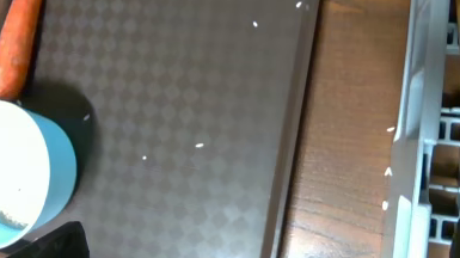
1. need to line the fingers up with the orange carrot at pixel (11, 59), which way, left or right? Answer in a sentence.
Aligning the TCP with the orange carrot at pixel (11, 59) requires a shift to the left.
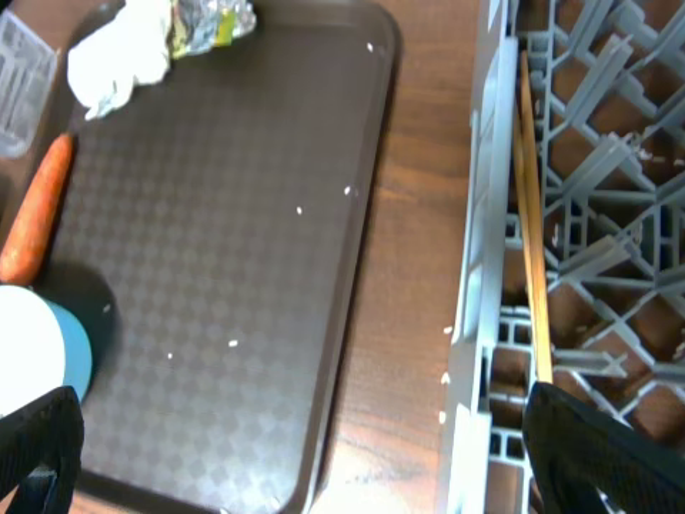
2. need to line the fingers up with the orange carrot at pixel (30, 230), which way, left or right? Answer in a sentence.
Aligning the TCP with the orange carrot at pixel (30, 230) requires a shift to the left.
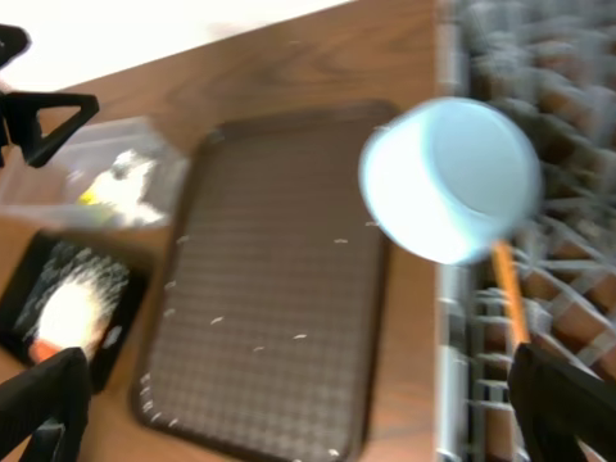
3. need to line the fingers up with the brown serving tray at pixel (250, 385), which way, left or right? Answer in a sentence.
Aligning the TCP with the brown serving tray at pixel (250, 385) requires a shift to the left.
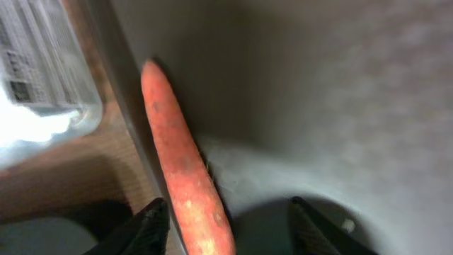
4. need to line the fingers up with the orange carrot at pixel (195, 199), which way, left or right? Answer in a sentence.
Aligning the TCP with the orange carrot at pixel (195, 199) requires a shift to the left.
